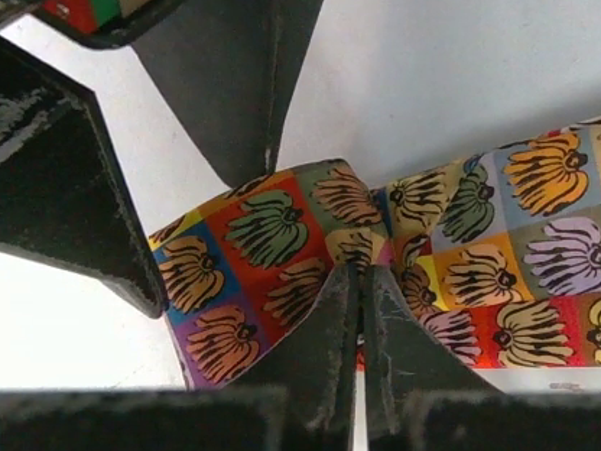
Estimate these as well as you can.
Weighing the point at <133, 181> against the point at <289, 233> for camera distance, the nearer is the point at <289, 233>.
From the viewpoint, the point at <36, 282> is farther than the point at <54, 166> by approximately 22.3 cm.
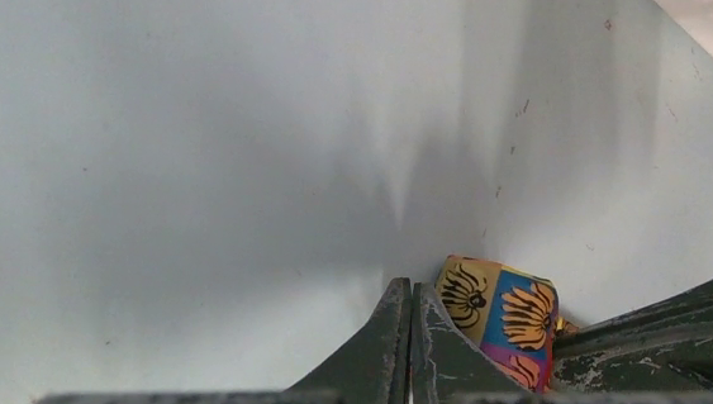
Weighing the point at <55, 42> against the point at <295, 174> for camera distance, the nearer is the point at <55, 42>.
